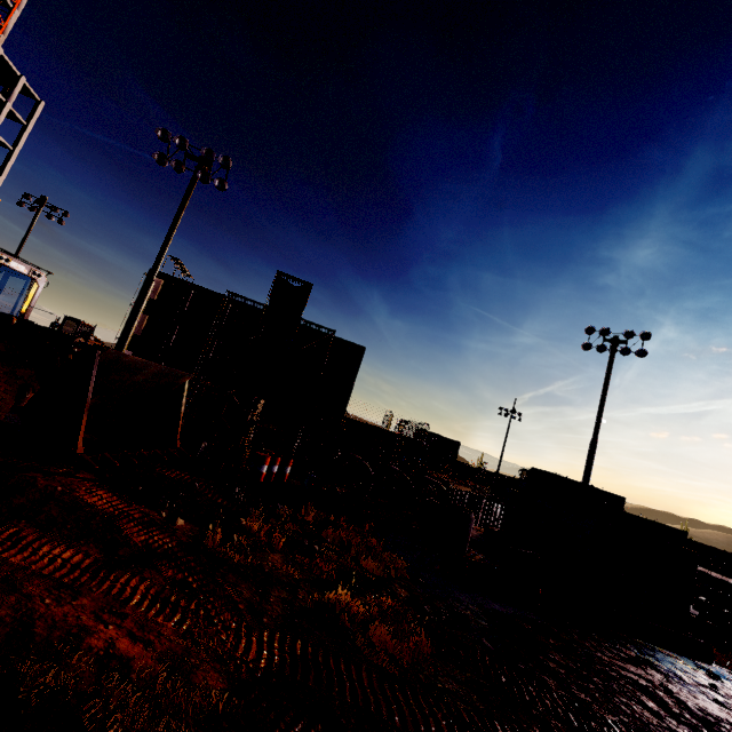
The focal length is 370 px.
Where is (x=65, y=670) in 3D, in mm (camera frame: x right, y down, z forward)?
(-2618, 2658, 3191)

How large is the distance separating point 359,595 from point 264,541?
2297 mm

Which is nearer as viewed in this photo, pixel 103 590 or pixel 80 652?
pixel 80 652

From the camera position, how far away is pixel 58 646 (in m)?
3.33

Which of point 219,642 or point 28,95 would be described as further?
point 28,95

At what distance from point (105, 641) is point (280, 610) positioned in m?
2.39

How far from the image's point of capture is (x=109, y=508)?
254 inches

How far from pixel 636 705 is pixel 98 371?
1173 centimetres

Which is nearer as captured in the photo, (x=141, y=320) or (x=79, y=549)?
(x=79, y=549)

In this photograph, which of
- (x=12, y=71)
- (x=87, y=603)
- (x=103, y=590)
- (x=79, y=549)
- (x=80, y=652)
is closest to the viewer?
(x=80, y=652)

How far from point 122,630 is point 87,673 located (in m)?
0.73

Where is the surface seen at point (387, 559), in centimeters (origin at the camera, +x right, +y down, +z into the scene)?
(48, 438, 827)

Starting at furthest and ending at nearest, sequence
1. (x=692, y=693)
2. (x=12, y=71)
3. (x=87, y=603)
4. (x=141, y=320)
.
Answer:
(x=12, y=71) → (x=141, y=320) → (x=692, y=693) → (x=87, y=603)

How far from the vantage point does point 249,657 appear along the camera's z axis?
166 inches

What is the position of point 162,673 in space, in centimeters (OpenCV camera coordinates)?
(-196, 296, 353)

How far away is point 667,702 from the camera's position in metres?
6.19

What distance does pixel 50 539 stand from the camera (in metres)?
5.31

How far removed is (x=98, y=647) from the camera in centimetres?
349

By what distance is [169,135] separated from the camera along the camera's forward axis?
44.9 feet

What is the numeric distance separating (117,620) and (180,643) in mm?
748

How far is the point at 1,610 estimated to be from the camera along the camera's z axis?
365 centimetres

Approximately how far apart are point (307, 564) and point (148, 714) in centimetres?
437

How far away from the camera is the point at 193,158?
47.8ft
